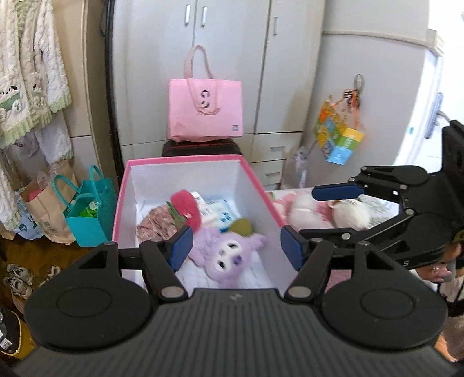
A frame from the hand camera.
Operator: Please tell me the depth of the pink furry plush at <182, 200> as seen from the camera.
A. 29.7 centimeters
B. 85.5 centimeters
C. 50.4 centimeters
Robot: A
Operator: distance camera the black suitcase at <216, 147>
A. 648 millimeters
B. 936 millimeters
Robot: B
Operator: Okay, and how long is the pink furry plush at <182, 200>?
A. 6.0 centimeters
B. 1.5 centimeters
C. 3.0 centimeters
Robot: A
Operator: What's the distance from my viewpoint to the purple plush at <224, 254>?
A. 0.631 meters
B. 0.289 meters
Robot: B
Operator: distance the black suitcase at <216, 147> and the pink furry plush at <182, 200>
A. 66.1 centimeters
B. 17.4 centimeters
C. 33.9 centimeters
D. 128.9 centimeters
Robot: A
